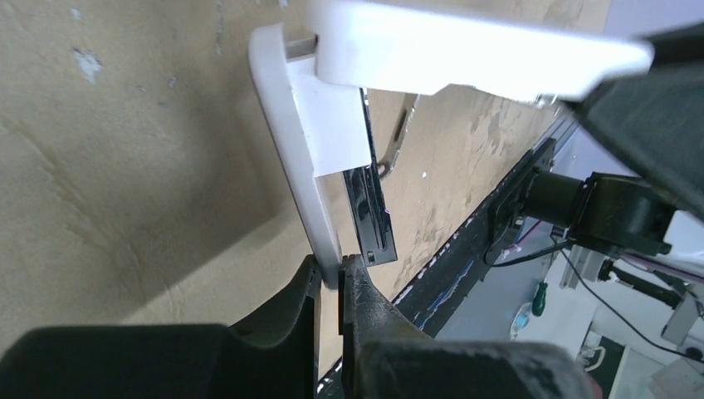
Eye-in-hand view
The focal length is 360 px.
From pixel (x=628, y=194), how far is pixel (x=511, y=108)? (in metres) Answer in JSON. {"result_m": 0.154}
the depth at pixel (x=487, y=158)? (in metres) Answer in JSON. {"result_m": 0.359}
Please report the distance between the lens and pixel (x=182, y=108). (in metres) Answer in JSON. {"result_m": 0.120}
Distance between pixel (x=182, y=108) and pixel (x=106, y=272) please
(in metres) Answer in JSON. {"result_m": 0.061}
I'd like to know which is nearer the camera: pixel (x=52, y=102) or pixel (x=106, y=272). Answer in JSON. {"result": "pixel (x=52, y=102)"}
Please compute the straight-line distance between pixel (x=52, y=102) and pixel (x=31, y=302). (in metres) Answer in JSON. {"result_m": 0.060}
